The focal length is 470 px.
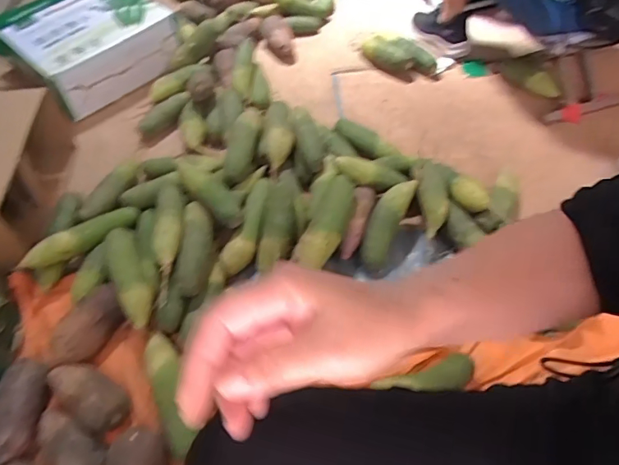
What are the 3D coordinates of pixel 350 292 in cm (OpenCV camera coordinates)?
(2.1, 3.1, 24.2)

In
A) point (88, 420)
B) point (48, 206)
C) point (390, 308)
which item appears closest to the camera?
point (390, 308)

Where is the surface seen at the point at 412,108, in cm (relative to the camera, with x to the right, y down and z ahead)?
(26.5, -31.8, 119.6)

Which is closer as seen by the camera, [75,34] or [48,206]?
[48,206]

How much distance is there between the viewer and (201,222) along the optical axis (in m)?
0.876

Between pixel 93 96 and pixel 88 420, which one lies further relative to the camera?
pixel 93 96

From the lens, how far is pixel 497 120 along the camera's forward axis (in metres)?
1.155

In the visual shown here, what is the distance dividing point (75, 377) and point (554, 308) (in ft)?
2.232

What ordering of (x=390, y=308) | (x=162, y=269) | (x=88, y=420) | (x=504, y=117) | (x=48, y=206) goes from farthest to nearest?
1. (x=504, y=117)
2. (x=48, y=206)
3. (x=162, y=269)
4. (x=88, y=420)
5. (x=390, y=308)

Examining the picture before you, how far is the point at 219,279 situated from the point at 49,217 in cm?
45.3

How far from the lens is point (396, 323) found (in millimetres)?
248

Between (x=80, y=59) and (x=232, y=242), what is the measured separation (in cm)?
65.6

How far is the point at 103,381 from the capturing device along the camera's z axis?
28.86 inches

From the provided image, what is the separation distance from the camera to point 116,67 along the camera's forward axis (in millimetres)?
1208

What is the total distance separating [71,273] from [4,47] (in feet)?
2.249

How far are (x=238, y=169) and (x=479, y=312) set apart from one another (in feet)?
2.604

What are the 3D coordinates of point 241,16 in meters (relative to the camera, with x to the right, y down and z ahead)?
(-0.200, -0.637, 1.376)

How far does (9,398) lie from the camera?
28.35 inches

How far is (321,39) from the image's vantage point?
141.5 centimetres

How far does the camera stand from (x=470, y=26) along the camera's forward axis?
1.387 meters

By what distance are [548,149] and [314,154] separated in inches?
22.38

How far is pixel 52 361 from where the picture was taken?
76.4cm
